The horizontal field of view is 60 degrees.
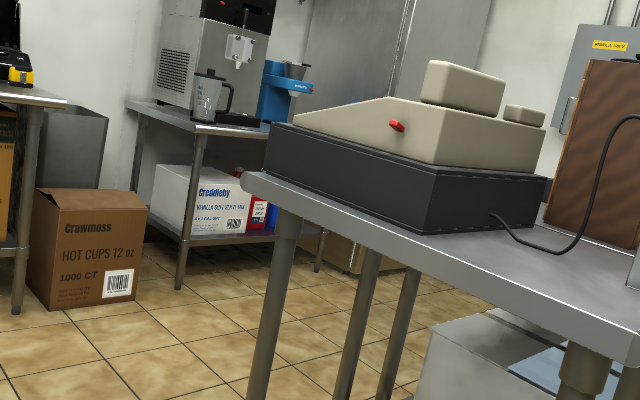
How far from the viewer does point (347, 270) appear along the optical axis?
3.295 metres

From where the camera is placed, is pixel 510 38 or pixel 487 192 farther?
pixel 510 38

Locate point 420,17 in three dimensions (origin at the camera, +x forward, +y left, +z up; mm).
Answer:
(3005, -545, 990)

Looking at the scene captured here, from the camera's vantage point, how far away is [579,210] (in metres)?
1.091

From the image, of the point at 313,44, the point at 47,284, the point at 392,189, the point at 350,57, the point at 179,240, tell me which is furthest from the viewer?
the point at 313,44

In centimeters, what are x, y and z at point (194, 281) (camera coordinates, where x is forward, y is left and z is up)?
(277.3, 62.8, -40.8)

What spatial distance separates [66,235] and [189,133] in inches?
47.00

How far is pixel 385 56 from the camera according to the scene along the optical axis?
309.2 centimetres

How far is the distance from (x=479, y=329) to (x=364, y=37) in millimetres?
2148

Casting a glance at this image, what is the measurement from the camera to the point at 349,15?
10.781 feet

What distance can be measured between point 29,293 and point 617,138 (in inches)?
87.42

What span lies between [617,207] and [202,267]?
2307mm

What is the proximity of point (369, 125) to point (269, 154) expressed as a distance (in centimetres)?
23.6

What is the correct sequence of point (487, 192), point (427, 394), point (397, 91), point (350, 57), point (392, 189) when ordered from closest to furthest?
point (392, 189) → point (487, 192) → point (427, 394) → point (397, 91) → point (350, 57)

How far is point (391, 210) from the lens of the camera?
83.6 centimetres

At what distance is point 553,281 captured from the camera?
70.1cm

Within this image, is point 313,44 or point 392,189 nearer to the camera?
point 392,189

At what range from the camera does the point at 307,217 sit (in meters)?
0.917

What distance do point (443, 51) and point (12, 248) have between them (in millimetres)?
2434

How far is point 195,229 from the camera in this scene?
2666mm

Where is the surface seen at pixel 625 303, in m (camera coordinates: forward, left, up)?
(0.668, -0.368, -0.125)

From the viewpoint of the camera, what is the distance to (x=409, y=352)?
247.0 centimetres

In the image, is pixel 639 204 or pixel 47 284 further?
pixel 47 284
